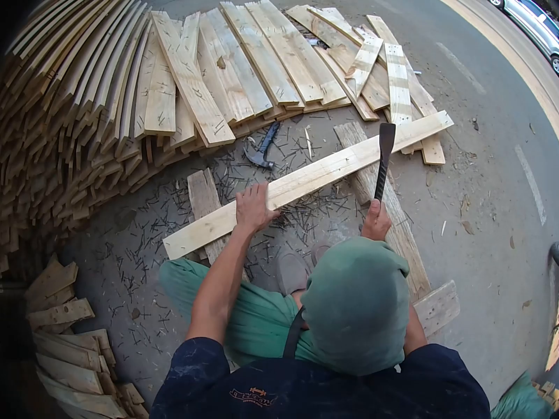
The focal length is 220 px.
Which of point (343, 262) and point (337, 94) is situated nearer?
point (343, 262)

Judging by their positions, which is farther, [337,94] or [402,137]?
[337,94]

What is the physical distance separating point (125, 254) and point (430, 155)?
136.7 cm

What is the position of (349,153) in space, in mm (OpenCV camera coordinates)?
(212, -174, 621)

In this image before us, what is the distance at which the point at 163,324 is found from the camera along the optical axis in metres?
0.674

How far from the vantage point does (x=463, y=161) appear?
720 mm

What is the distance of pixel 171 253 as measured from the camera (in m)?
0.594

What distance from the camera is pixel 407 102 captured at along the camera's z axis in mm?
687

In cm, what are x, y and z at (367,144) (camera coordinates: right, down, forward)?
(27.2, -20.5, 60.9)

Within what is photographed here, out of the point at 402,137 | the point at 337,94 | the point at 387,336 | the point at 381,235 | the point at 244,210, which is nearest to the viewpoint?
the point at 387,336

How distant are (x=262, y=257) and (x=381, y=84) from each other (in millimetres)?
872

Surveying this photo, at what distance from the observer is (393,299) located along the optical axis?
0.157m

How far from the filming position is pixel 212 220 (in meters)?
0.608

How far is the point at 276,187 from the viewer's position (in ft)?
2.008

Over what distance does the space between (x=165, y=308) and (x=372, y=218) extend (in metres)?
0.787

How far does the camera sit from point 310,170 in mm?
618

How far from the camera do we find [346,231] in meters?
0.685

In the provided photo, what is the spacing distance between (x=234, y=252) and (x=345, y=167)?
0.398 meters

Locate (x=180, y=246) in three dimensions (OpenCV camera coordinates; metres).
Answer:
(-0.298, 0.111, 0.591)

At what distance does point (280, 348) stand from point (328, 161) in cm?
52.3

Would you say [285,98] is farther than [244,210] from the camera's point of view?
Yes

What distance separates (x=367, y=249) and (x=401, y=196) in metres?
0.639

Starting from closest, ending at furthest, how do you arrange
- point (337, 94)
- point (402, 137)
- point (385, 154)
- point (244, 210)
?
point (385, 154) < point (244, 210) < point (402, 137) < point (337, 94)
